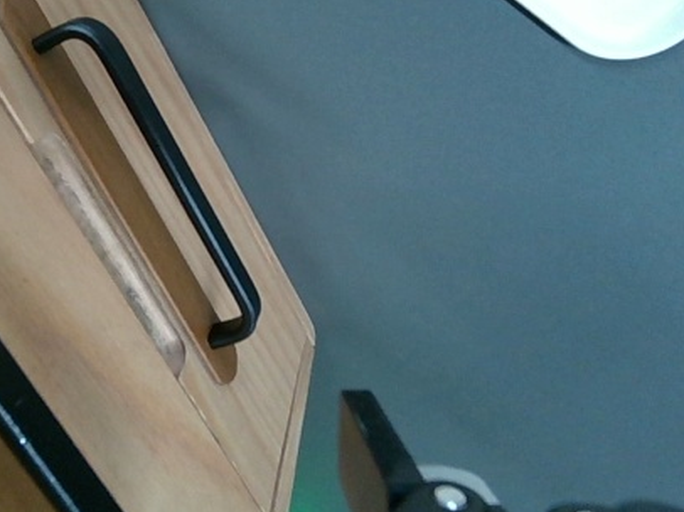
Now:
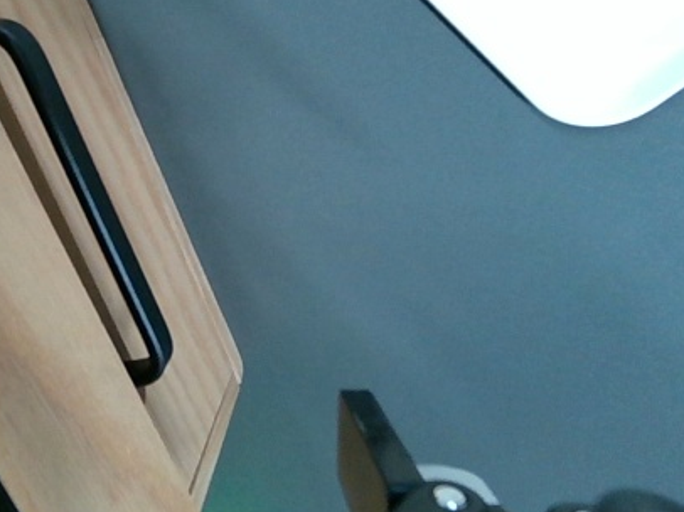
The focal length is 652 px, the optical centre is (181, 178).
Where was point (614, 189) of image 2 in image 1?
[659, 116]
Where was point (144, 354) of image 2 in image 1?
[236, 313]
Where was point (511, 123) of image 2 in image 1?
[552, 65]
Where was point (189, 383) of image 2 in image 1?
[271, 343]
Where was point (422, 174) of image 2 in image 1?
[470, 123]
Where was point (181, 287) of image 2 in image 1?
[251, 257]
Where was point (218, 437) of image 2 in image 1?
[302, 394]
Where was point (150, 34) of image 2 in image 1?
[199, 22]
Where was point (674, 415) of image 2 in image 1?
out of view
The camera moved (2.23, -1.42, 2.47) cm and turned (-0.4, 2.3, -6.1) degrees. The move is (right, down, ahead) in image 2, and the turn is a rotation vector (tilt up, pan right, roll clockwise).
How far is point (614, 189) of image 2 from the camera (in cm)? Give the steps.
Match in image 1: (659, 116)
Lens distortion: small
Corrected for the turn = (659, 116) rotated by (0.4, -2.3, 6.1) degrees = (624, 162)
Parallax in y = 162 - 189 = -27 px
Pixels from centre = 162 - 178 = -16 px
Depth = (focal length * move down - pixels from centre * move ahead) / parallax = (652 * (-1.42) - (-16) * 2.47) / (-27) = (-925.84 - (-39.52)) / (-27) = -886.32 / (-27) = 32.8 cm
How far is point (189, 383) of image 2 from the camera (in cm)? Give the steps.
Match in image 1: (271, 343)
Lens distortion: small
Corrected for the turn = (271, 343) rotated by (0.4, -2.3, 6.1) degrees = (227, 345)
Parallax in x = 227 - 189 = 38 px
Pixels from centre = 227 - 181 = 46 px
Depth = (focal length * move right - pixels from centre * move ahead) / parallax = (652 * 2.23 - 46 * 2.47) / 38 = (1453.96 - 113.62) / 38 = 1340.34 / 38 = 35.3 cm
